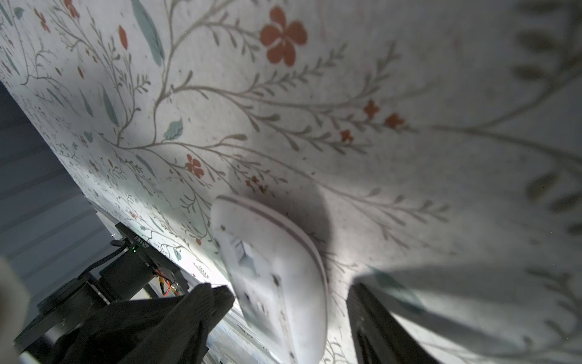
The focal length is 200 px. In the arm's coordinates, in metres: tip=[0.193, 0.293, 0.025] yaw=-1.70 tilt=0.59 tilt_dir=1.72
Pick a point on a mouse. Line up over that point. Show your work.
Mouse: pixel (283, 277)
Going straight down, the gripper lands at: (283, 294)
Gap right in the image ≈ 0.001 m
Gap up in the image ≈ 0.017 m
Image right, in the arm's axes = (cos(yaw), sin(yaw)) = (cos(-1.70), sin(-1.70)) = (-0.129, -0.992)
Image up, in the arm's axes = (-sin(yaw), cos(yaw)) = (0.992, -0.129)
Move = gap right × image right + gap up × image up = 0.001 × (-0.129, -0.992) + 0.017 × (0.992, -0.129) = (0.017, -0.003) m
Target = tip + move = (0.193, 0.293) + (0.017, -0.003) = (0.210, 0.290) m
Distance to move = √(0.017² + (-0.003)²) = 0.017 m
Lined up already (within 0.02 m)? 0.017 < 0.02, so yes
